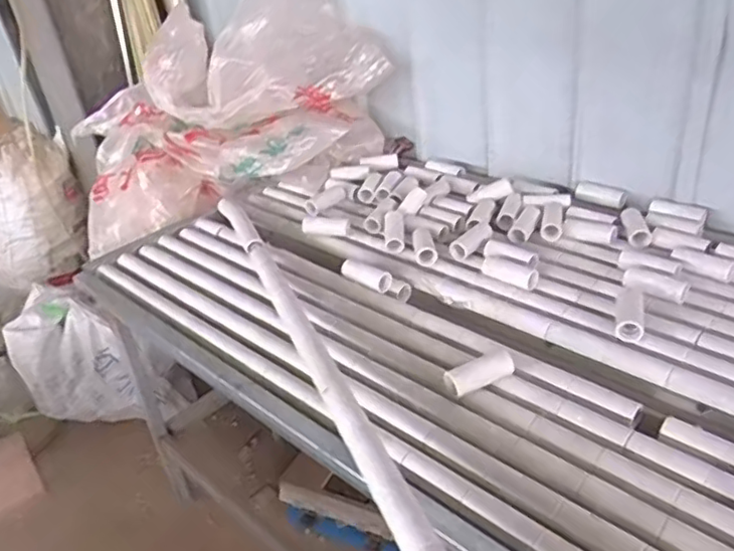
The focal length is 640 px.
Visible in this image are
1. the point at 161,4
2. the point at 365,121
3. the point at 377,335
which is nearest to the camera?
the point at 377,335

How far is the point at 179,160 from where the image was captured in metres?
1.70

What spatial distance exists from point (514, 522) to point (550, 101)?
99.0cm

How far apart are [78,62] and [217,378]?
1730 mm

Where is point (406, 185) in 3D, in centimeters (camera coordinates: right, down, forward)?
(9.6, -21.8, 155.5)

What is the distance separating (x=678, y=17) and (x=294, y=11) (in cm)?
92.4

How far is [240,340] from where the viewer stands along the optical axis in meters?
1.16

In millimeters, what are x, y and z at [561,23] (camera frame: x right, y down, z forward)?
(402, -521, 1326)

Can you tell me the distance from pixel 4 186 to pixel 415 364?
79.60 inches

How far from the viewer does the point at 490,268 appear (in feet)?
4.13

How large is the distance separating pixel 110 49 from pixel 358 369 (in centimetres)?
186.1

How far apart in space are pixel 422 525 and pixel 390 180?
3.487 feet

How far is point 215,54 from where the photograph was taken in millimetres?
1695

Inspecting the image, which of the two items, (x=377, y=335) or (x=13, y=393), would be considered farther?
(x=13, y=393)

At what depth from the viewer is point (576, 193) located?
4.900 feet

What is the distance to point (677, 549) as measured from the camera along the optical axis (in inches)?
28.79

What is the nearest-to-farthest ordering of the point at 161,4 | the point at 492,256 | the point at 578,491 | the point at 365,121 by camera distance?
the point at 578,491
the point at 492,256
the point at 365,121
the point at 161,4

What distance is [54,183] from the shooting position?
2420mm

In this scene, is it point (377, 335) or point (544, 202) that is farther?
point (544, 202)

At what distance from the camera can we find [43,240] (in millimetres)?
2518

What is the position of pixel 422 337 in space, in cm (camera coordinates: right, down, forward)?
(9.6, 10.6, 110.3)

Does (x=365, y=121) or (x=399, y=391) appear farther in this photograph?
(x=365, y=121)

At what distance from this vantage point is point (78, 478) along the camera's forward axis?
6.366 ft
